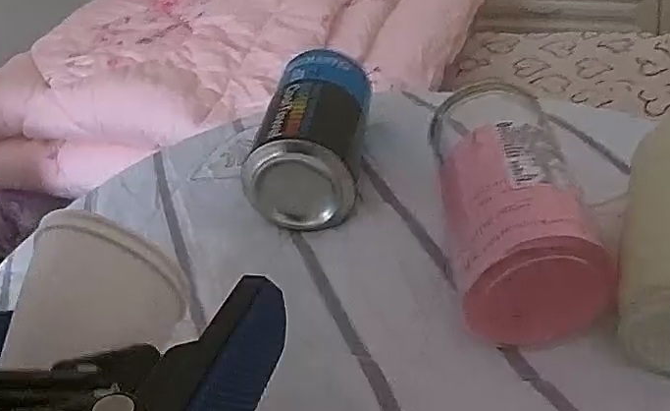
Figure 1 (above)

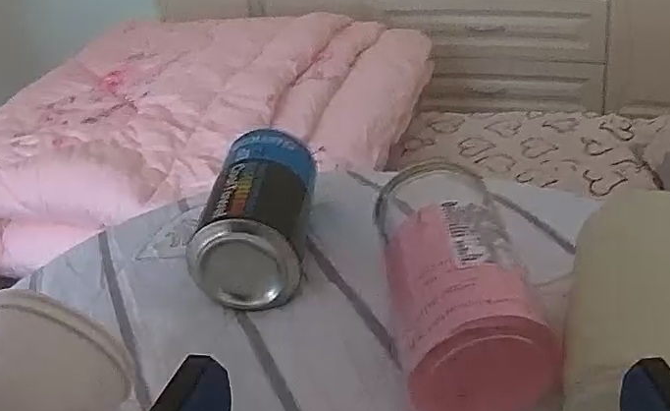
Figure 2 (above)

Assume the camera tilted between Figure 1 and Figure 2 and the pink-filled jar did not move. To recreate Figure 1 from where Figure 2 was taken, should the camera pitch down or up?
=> down
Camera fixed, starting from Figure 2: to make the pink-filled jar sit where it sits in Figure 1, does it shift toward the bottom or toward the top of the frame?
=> toward the top
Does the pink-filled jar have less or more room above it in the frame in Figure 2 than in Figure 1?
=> more
